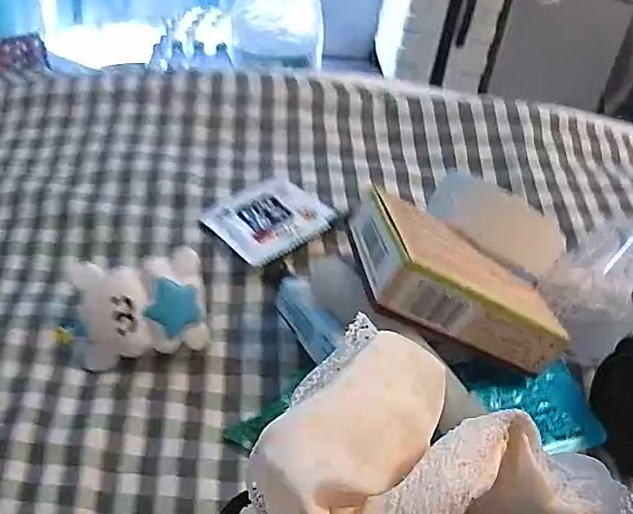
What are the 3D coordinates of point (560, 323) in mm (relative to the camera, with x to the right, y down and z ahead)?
(132, 33, 303)

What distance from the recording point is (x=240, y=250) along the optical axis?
1.110ft

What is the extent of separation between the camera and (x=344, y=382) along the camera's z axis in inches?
4.31

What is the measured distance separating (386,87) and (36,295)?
30.2cm

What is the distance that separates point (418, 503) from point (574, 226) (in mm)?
345

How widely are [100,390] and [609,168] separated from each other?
0.396 m

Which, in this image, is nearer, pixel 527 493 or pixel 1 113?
pixel 527 493

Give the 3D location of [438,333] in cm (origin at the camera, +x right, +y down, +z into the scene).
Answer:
(5.4, 3.3, 26.2)

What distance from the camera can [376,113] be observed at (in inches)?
17.38

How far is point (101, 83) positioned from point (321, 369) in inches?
15.04

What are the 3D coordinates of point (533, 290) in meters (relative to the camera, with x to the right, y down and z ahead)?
(0.114, 0.015, 0.302)

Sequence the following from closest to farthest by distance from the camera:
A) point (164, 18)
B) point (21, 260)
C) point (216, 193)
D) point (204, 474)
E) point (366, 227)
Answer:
point (204, 474)
point (366, 227)
point (21, 260)
point (216, 193)
point (164, 18)

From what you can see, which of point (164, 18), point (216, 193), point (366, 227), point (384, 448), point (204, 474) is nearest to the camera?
point (384, 448)

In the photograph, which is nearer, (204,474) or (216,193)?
(204,474)

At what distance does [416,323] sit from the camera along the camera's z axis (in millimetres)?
257

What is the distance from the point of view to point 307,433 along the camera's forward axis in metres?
0.099

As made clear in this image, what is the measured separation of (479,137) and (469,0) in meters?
1.307

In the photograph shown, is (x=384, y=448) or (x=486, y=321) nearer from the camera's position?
(x=384, y=448)

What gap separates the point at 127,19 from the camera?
197.0cm

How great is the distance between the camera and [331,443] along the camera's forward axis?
0.099m

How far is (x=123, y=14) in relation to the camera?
6.409ft

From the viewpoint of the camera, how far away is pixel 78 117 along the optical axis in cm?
41.2

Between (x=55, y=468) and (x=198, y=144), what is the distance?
9.56 inches
